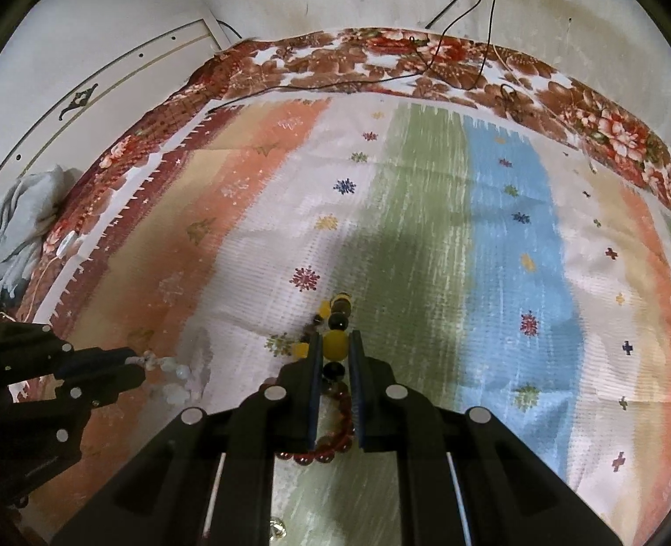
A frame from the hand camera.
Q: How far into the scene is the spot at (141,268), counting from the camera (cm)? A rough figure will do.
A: 25
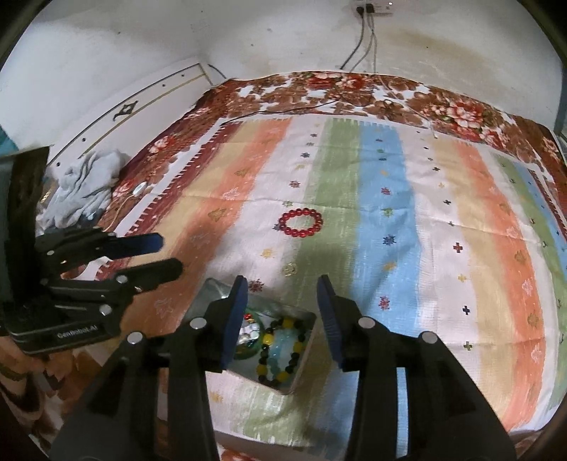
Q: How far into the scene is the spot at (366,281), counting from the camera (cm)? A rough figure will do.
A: 29
